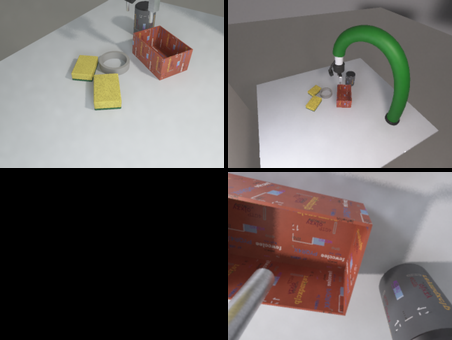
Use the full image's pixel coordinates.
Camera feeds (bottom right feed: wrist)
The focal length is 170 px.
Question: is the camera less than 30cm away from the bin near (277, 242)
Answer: Yep.

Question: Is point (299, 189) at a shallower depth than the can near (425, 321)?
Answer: Nope.

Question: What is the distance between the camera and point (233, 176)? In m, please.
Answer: It's roughly 0.174m from the lens.

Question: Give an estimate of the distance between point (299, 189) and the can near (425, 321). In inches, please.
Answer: Approximately 7.2in.

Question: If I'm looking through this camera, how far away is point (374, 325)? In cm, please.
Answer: Roughly 29.3cm.

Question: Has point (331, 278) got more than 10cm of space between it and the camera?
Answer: Yep.

